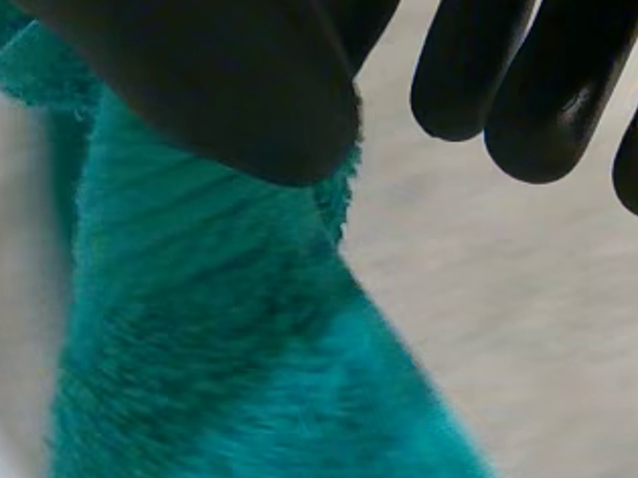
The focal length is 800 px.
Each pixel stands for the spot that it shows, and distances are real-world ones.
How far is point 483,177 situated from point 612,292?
0.14m

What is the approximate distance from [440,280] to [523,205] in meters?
0.09

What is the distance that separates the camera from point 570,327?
606 millimetres

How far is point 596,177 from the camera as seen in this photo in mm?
605

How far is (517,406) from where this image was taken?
0.61 meters

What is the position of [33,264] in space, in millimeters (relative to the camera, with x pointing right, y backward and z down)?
(-228, -678, 20)

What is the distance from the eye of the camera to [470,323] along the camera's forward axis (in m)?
0.62

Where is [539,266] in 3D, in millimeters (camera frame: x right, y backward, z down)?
(173, -611, 22)

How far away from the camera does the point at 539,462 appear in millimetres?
606

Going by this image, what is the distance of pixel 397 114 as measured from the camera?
2.086 ft

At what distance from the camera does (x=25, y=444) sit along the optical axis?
67.0 cm

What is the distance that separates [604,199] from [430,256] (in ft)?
0.47

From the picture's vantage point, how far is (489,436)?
2.010 ft

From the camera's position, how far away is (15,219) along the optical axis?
0.68 metres

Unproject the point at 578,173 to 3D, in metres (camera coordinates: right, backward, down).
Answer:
(0.204, -0.607, -0.051)
